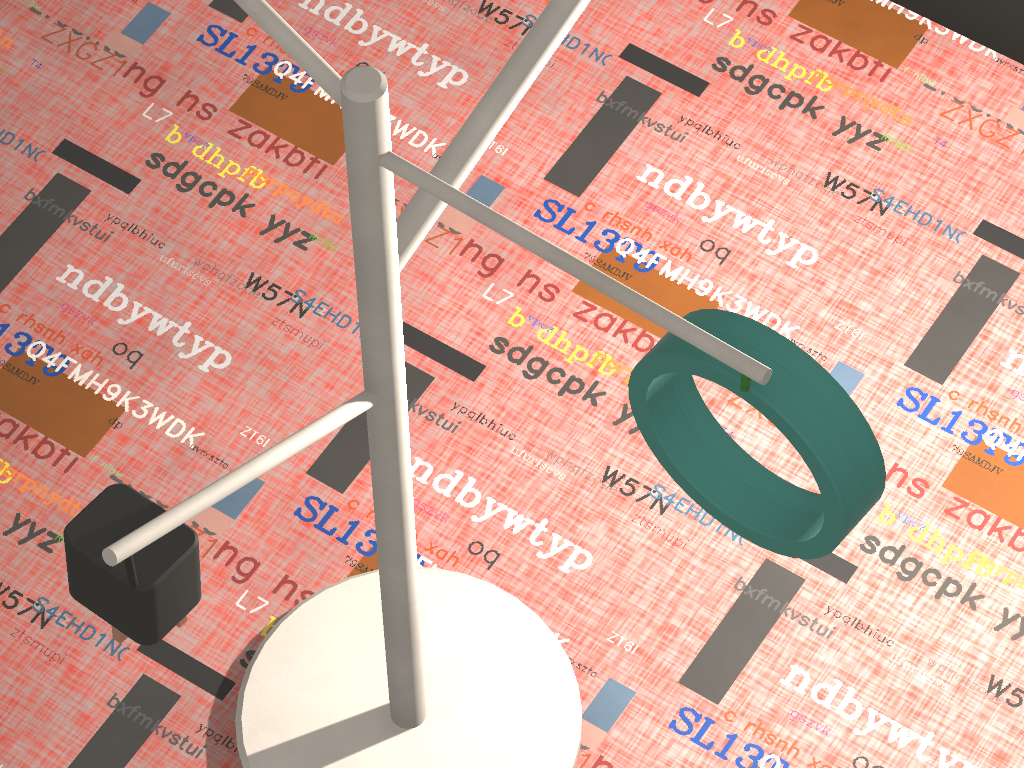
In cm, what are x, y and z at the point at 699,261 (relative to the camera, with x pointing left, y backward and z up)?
(-9.1, -169.2, 5.9)

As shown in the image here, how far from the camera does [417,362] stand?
1.66m

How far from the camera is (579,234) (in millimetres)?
1702

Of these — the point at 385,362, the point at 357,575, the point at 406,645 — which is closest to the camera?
the point at 385,362

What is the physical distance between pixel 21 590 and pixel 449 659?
202 mm

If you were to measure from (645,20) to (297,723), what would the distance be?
441mm

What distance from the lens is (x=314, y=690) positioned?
1.55 m

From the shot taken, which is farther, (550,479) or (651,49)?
(651,49)

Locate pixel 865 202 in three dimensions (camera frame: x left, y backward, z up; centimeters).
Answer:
(-17.3, -171.1, 8.9)

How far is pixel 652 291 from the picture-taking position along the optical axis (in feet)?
5.52

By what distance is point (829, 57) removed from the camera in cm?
176.1

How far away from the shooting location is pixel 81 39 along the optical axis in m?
1.77

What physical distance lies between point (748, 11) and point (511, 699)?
1.382ft

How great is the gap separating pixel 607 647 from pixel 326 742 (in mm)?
137

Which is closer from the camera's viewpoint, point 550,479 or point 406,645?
point 406,645

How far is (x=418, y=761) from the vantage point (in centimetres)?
152.8

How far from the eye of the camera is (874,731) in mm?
1550

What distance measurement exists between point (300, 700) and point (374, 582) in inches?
2.67

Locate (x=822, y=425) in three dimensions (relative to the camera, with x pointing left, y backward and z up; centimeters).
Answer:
(-10.2, -114.5, -1.4)

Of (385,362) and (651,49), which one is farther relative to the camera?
(651,49)

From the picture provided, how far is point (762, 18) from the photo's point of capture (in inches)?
69.91

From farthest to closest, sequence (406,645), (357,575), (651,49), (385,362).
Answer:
1. (651,49)
2. (357,575)
3. (406,645)
4. (385,362)

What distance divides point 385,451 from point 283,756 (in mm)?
234
